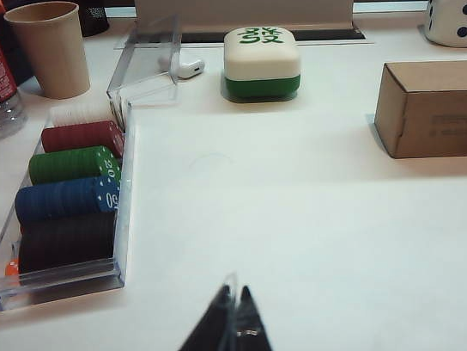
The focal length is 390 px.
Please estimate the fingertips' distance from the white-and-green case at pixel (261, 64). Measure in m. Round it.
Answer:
0.35 m
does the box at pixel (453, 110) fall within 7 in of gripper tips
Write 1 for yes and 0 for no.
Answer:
0
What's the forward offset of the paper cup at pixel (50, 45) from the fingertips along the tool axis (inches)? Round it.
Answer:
14 in
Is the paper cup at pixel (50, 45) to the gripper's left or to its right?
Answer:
left
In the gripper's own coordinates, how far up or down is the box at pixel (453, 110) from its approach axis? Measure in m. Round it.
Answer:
down by 0.06 m
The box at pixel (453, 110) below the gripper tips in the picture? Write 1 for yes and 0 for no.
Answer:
0
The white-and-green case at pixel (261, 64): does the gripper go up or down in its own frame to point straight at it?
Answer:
down
